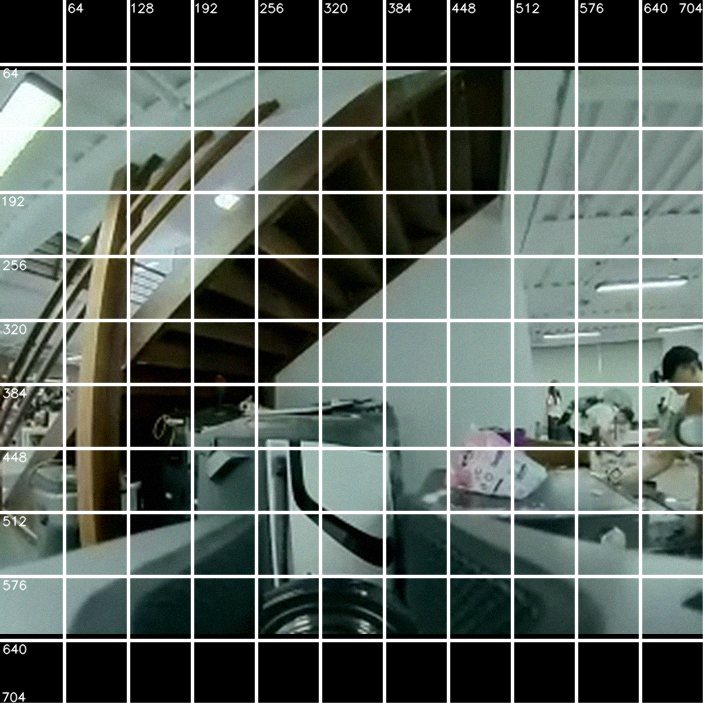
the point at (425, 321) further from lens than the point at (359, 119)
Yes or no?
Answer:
Yes.
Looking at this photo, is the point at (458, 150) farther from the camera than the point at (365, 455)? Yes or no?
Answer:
Yes.
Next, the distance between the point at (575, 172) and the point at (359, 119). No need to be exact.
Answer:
1.7m.
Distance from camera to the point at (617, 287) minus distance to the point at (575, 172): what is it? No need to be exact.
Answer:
1.2m.
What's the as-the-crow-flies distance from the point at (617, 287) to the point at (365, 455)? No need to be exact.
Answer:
3.7m.
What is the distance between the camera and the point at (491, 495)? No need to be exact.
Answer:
0.9m.
